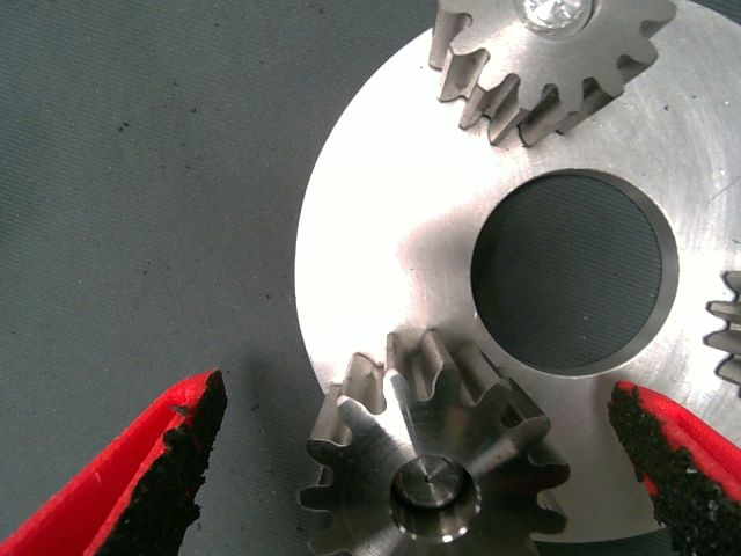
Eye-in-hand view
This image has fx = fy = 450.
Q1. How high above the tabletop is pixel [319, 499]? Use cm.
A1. About 4.0 cm

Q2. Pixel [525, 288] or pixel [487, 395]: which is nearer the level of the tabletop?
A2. Pixel [525, 288]

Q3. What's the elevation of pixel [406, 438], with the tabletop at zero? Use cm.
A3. About 4.0 cm

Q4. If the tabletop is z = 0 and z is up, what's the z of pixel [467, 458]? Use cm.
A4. About 4.0 cm

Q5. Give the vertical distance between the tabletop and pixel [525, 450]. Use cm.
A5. About 3.9 cm

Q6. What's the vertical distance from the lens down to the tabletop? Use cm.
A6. About 11.9 cm

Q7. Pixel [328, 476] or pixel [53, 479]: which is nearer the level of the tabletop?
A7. Pixel [53, 479]

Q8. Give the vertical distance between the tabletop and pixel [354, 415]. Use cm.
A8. About 3.9 cm

